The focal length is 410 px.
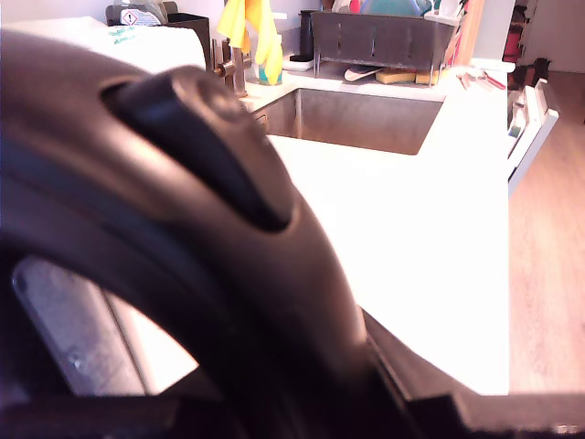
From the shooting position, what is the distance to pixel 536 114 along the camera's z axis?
111.5 centimetres

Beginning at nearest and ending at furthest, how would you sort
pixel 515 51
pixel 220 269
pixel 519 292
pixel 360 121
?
1. pixel 220 269
2. pixel 360 121
3. pixel 519 292
4. pixel 515 51

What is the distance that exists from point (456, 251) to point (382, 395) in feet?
1.299

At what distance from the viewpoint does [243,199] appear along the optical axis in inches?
2.47

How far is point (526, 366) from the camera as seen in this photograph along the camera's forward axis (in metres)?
1.393

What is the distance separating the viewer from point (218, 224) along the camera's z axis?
0.198 ft

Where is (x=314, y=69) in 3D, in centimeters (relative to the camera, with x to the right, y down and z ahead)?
(3.6, -46.9, 122.6)

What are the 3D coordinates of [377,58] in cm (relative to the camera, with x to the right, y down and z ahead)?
(19.8, -45.6, 111.0)

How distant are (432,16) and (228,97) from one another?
43.71 inches

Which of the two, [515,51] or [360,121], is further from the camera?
[515,51]

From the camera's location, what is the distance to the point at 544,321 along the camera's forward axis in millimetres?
1569

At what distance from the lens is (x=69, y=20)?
2.020ft

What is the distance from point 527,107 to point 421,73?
1.124 ft

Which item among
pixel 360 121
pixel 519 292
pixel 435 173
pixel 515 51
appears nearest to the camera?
pixel 435 173

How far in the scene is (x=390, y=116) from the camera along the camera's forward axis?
3.682 feet

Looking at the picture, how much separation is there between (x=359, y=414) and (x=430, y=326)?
29.4 centimetres

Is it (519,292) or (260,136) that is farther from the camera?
(519,292)

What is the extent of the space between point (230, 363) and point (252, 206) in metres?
0.025

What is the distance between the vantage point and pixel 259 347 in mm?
65

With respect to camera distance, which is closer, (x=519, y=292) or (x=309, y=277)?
(x=309, y=277)

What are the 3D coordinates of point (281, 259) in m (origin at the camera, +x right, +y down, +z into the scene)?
(-0.003, 0.005, 0.065)

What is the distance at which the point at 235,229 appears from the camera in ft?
0.202

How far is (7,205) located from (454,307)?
365mm
